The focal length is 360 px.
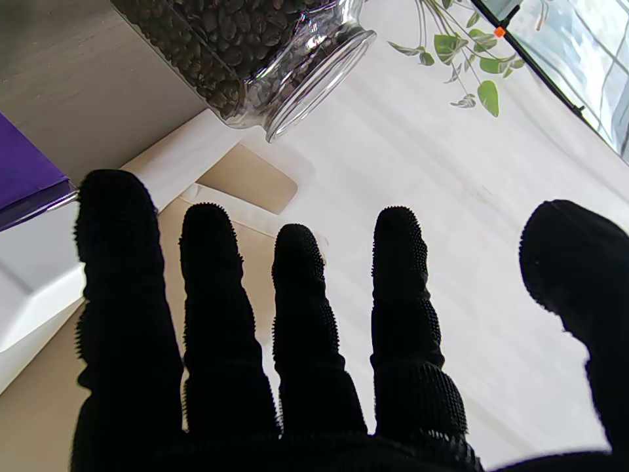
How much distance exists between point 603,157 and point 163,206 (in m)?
0.971

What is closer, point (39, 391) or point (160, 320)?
point (160, 320)

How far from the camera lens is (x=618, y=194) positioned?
32.63 inches

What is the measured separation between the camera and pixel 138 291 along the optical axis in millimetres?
77

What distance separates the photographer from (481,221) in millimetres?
650

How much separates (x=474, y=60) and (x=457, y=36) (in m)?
0.070

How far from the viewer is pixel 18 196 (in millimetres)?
149

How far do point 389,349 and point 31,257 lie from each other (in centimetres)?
14.4

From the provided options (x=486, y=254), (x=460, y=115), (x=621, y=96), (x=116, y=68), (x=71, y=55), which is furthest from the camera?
(x=621, y=96)

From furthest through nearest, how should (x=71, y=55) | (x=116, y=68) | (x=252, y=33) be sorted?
(x=116, y=68), (x=71, y=55), (x=252, y=33)

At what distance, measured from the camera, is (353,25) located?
21.4 centimetres

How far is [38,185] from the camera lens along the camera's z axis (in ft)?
0.516

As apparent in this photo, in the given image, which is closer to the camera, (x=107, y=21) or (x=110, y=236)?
(x=110, y=236)

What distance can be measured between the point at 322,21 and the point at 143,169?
0.350m

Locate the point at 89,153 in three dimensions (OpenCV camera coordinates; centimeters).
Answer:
(-24.4, -8.9, 37.3)

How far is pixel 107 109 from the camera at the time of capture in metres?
0.332

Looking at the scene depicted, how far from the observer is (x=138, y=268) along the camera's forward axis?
0.256 ft

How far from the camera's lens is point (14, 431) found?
35.5cm

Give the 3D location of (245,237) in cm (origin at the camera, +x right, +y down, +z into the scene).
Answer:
(-9.4, 0.2, 48.2)

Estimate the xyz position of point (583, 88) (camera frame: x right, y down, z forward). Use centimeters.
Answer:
(85.0, -46.7, 116.2)

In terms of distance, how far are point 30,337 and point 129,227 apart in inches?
15.80

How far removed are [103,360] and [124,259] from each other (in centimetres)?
2.1

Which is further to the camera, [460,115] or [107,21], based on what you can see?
[460,115]
